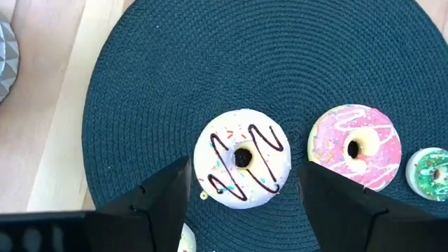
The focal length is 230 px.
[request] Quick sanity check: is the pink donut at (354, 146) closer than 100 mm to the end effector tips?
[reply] nope
